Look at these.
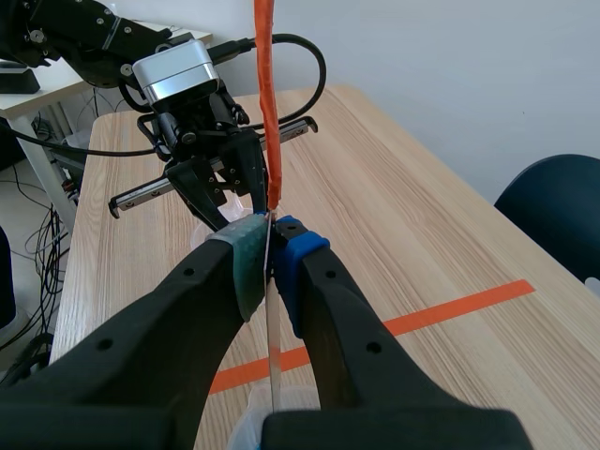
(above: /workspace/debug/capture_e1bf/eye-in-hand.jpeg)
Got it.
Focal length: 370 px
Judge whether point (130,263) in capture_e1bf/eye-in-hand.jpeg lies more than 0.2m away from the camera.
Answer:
yep
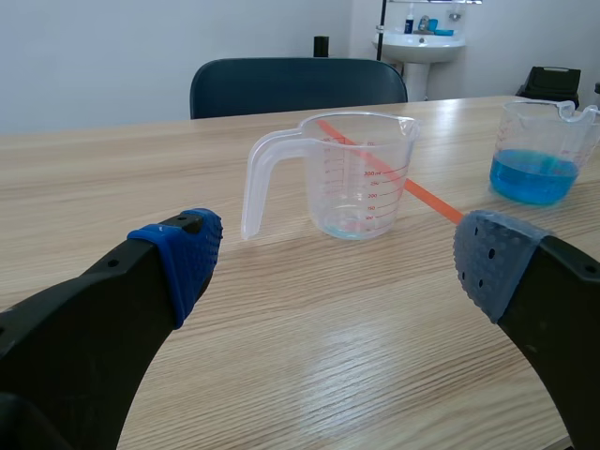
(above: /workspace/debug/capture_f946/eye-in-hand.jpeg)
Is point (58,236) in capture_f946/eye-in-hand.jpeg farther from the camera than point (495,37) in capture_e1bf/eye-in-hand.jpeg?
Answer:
nope
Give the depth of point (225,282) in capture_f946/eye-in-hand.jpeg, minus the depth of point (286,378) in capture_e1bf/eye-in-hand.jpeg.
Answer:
-0.089m
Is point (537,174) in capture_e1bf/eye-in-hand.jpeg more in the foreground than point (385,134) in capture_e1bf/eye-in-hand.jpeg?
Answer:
yep
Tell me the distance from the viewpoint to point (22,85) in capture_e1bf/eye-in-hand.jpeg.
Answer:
approximately 0.848m
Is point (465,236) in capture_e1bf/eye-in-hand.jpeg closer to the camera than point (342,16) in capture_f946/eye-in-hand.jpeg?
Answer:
yep
